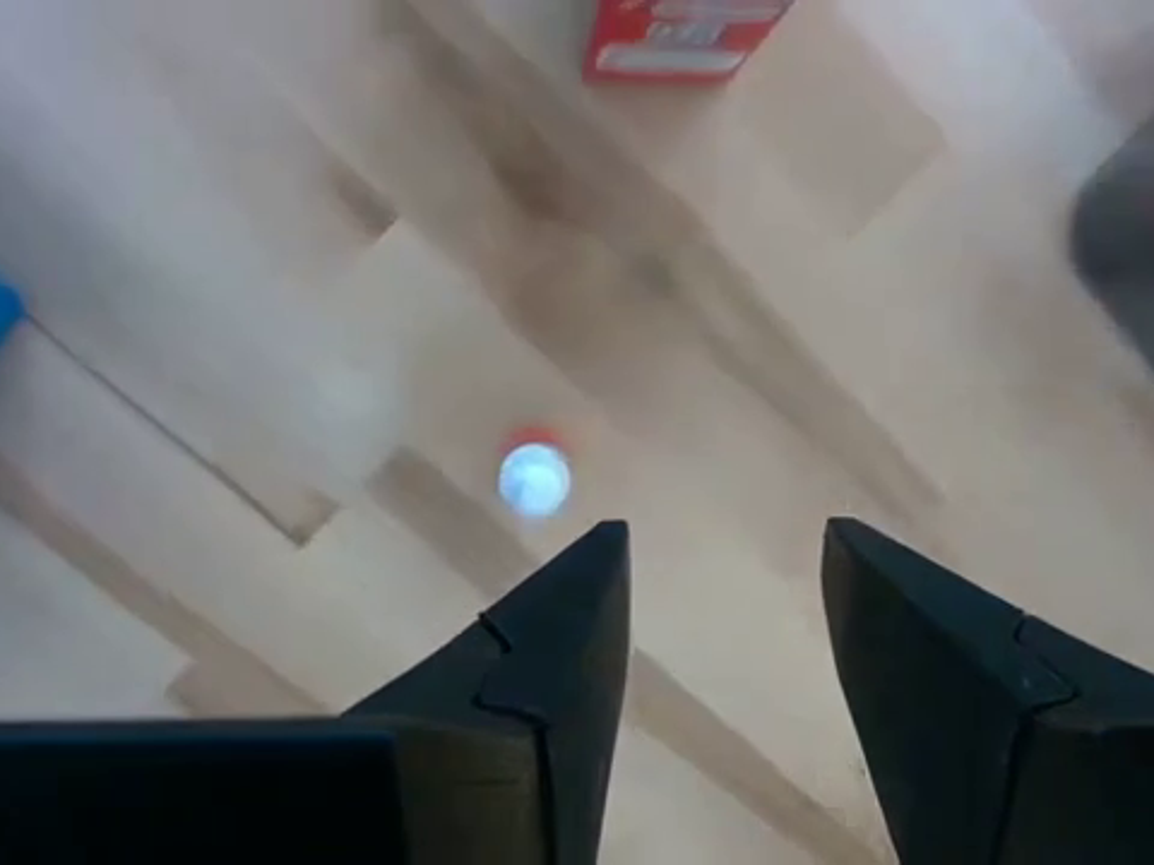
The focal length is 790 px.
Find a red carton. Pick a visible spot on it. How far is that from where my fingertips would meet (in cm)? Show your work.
Where the fingertips would meet: pixel (746, 560), depth ≈ 10.9 cm
Red carton: pixel (664, 39), depth ≈ 18.5 cm
Ahead = object depth - fingertip depth = 18.5 - 10.9 = 7.6 cm
Right of the fingertips ≈ -1.2 cm
Down from the fingertips ≈ -11.0 cm
Total distance = sqrt(ahead^2 + right^2 + down^2) = sqrt(7.6^2 + (-1.2)^2 + (-11.0)^2) = 13.4 cm
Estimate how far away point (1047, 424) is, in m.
0.26
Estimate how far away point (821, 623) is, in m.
0.25
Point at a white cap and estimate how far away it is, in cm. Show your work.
Pixel: (537, 472)
Edges: (534, 443), (534, 517)
Span in pixels = 517 - 443 = 74 px
Real span ≈ 1.9 cm
Distance from the camera = focal length * real span / span in pixels = 790 * 1.9 / 74 = 20.3 cm
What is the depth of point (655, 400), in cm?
23.5
